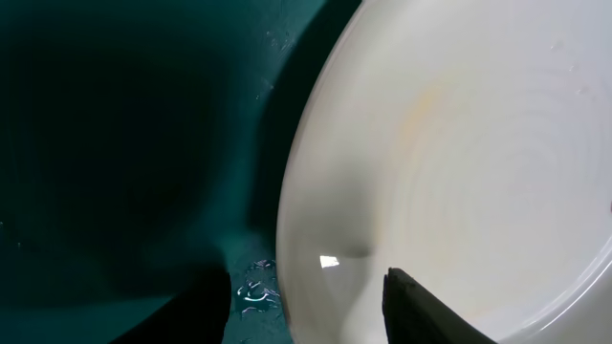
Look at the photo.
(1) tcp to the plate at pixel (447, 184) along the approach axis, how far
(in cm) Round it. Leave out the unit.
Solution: 3
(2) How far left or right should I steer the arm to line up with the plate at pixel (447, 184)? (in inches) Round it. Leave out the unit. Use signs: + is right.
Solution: 2
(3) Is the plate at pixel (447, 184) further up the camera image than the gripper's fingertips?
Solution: yes
